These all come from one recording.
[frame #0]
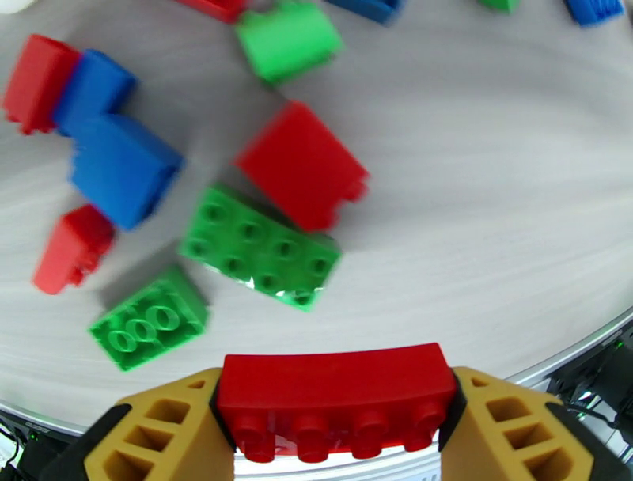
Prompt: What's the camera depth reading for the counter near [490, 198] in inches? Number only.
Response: 6.5

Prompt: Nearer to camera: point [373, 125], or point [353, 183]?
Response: point [353, 183]

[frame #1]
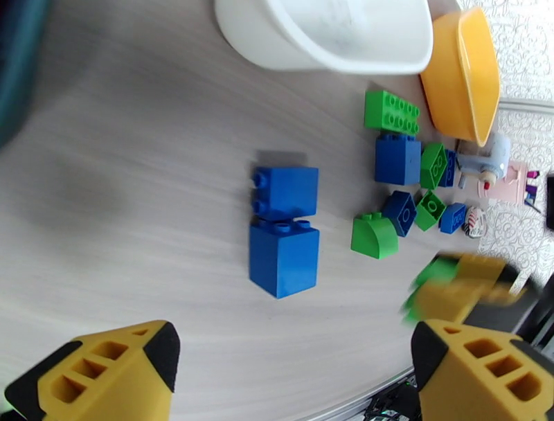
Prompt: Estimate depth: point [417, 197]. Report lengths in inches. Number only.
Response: 13.0

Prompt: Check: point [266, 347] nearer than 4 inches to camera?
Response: no

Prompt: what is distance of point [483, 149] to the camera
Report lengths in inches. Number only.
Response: 13.9

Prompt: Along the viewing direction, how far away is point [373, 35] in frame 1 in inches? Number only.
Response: 8.1

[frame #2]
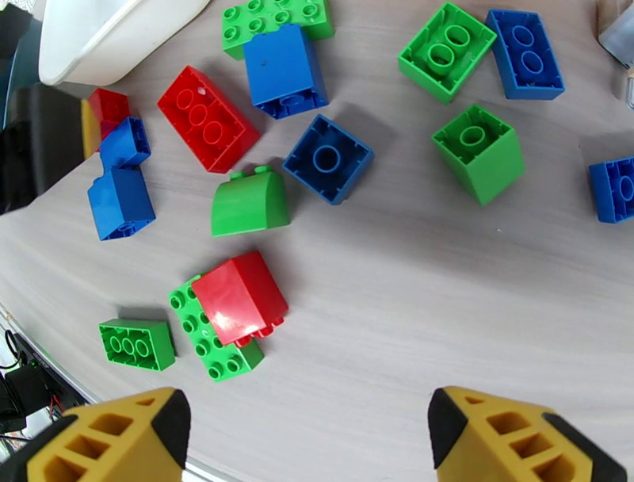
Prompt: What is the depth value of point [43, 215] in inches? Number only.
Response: 10.1

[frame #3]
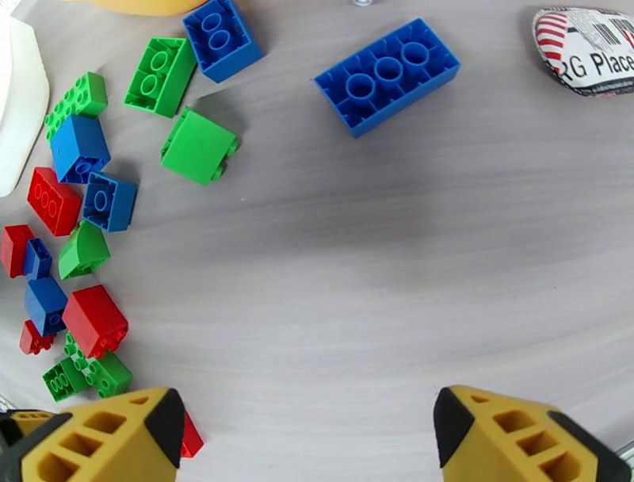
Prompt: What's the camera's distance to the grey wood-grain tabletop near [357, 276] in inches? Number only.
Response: 6.5

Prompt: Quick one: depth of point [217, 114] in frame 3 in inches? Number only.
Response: 6.8

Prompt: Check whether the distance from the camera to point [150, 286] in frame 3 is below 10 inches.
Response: yes

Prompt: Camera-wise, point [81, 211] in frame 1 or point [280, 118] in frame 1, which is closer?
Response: point [81, 211] in frame 1

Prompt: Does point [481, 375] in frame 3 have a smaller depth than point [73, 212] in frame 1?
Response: no

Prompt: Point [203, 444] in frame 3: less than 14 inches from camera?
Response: yes

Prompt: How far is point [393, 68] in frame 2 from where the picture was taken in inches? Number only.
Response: 6.2

